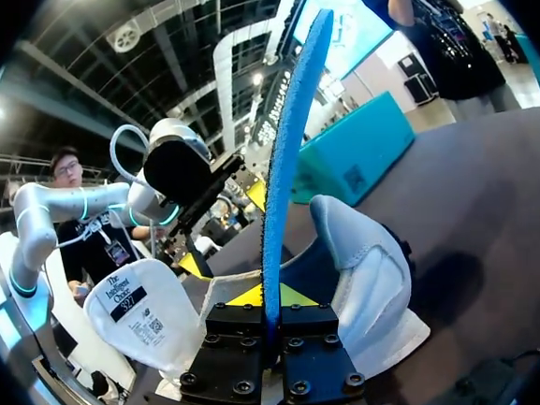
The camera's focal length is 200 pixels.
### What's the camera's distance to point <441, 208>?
0.171 m

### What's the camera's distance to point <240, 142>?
7.667 m

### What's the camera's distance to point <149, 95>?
4.608 m

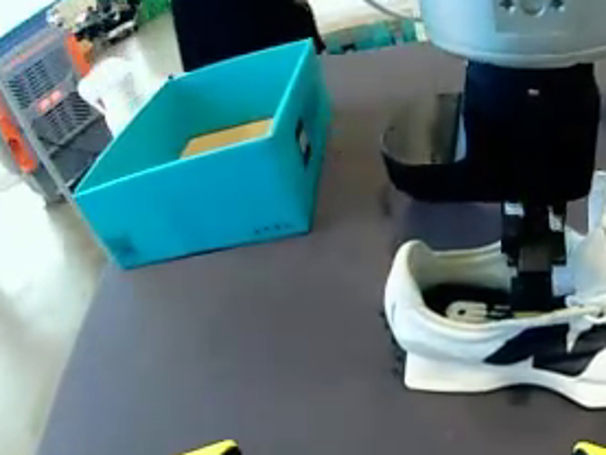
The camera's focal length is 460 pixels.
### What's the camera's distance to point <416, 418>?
0.347 m

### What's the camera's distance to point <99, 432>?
0.442 m

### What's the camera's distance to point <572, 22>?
0.133 m

